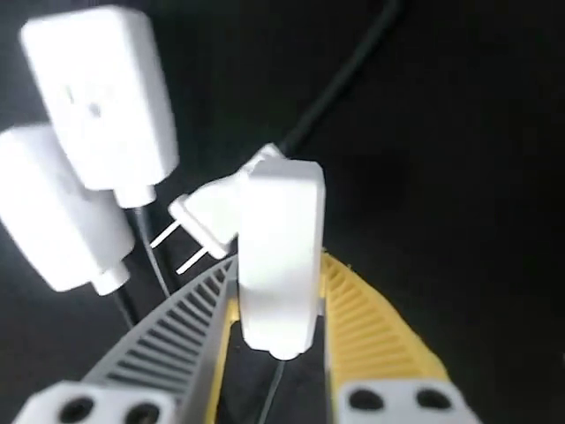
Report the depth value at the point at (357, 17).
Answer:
Approximately 12.1 cm.
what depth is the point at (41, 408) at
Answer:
Around 6.8 cm.
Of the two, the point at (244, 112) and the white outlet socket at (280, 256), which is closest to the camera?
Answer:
The white outlet socket at (280, 256), I think.
